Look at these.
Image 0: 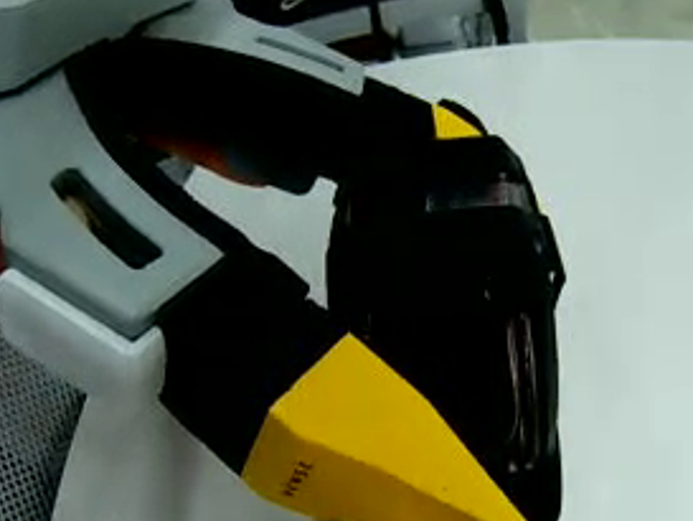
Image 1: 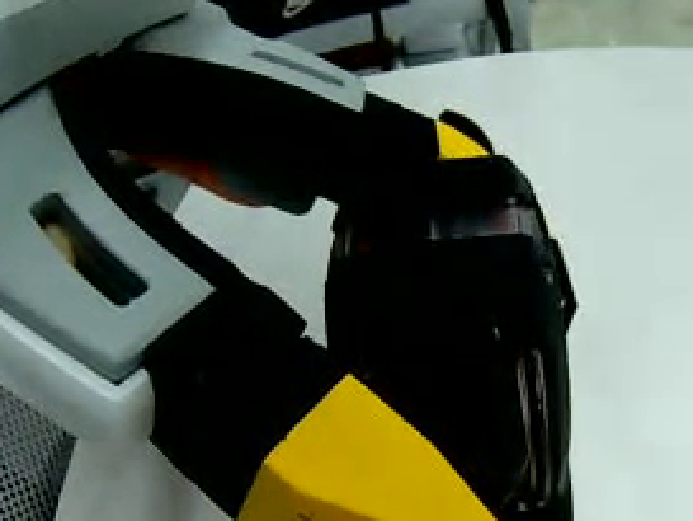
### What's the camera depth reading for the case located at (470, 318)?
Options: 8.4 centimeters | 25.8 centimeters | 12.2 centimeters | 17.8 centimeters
8.4 centimeters

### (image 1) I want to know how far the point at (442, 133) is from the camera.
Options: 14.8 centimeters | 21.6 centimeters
14.8 centimeters

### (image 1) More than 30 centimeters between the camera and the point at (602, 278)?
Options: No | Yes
No

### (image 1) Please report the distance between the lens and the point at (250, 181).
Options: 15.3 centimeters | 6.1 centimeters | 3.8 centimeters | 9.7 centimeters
15.3 centimeters

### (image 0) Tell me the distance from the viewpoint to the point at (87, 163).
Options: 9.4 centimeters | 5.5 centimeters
9.4 centimeters

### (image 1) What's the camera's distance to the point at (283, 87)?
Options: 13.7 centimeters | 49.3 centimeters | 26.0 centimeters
13.7 centimeters

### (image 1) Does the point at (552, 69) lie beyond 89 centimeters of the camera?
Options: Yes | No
No

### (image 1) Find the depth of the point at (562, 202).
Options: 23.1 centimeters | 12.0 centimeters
23.1 centimeters

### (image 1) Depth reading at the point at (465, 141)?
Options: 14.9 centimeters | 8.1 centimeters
14.9 centimeters

